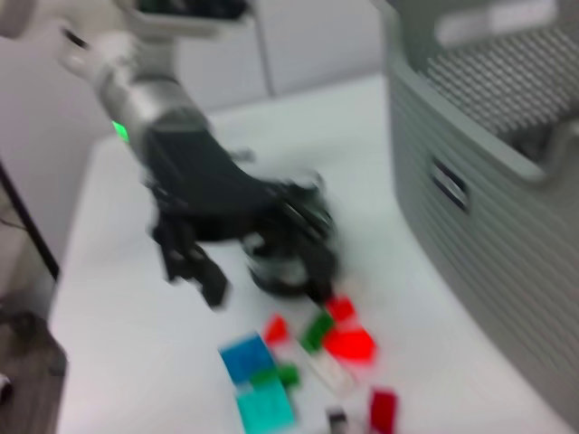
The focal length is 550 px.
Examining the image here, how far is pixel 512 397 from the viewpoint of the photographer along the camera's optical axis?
34.1 cm

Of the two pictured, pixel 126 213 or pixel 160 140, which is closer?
pixel 160 140

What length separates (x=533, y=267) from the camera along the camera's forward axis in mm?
291

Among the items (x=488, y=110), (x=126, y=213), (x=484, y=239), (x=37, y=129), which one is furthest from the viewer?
(x=37, y=129)

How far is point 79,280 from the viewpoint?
0.52 metres

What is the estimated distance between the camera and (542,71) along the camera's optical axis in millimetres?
526

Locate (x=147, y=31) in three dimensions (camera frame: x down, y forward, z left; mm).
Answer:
(-138, 403, 107)

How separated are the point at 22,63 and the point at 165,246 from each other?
1.635ft

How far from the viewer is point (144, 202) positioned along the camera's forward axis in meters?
0.61

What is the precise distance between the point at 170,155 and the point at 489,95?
1.059ft

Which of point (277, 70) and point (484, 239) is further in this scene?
point (277, 70)

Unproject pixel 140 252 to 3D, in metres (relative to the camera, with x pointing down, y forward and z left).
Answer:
(0.032, 0.538, 0.151)

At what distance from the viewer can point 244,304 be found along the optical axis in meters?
0.45

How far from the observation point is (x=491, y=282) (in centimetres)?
34.1

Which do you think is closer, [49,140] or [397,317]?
[397,317]

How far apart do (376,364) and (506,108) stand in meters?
0.30

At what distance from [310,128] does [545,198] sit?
455 millimetres

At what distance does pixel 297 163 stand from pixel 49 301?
1.15m

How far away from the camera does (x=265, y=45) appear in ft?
2.48

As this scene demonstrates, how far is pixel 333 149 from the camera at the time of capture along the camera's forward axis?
2.098 feet

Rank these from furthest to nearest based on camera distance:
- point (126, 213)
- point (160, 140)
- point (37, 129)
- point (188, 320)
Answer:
point (37, 129) → point (126, 213) → point (188, 320) → point (160, 140)

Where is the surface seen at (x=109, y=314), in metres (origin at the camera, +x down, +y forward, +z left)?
(0.081, 0.472, 0.159)

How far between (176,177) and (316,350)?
155 mm
